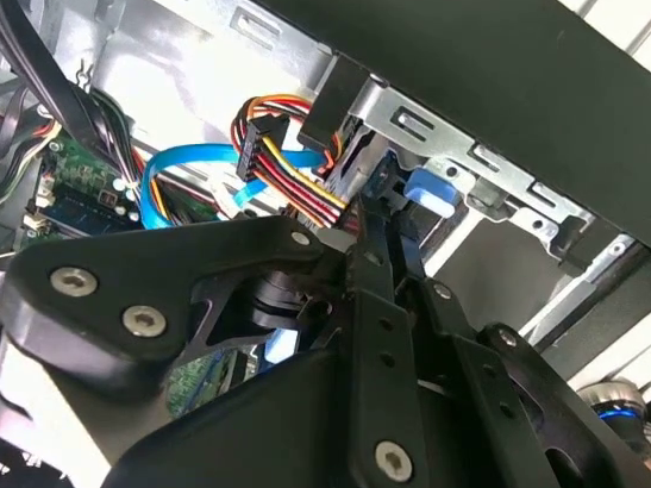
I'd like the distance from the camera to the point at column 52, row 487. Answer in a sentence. From the viewpoint of this photo, the point at column 52, row 487 is 34.1 centimeters away.
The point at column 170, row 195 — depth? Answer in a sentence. The distance from the camera to the point at column 170, row 195 is 26.9 centimeters.
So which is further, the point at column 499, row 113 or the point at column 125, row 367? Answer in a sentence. Of the point at column 499, row 113 and the point at column 125, row 367, the one with the larger depth is the point at column 499, row 113.
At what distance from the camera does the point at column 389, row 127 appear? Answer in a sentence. The point at column 389, row 127 is at a depth of 13.0 centimeters.
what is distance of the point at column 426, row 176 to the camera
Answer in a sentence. The range from the camera to the point at column 426, row 176 is 14.8 centimeters.
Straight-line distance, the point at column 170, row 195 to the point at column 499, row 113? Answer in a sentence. The direct distance between the point at column 170, row 195 and the point at column 499, row 113 works out to 19.8 centimeters.
